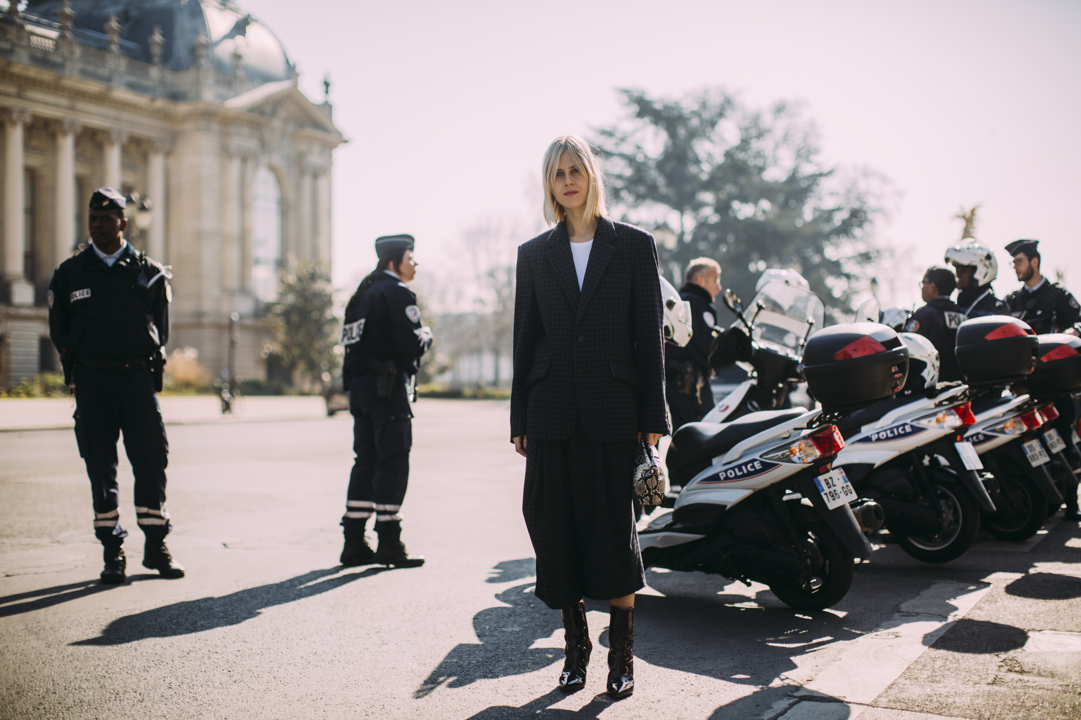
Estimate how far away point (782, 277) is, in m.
6.234
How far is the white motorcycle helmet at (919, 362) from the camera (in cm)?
561.7
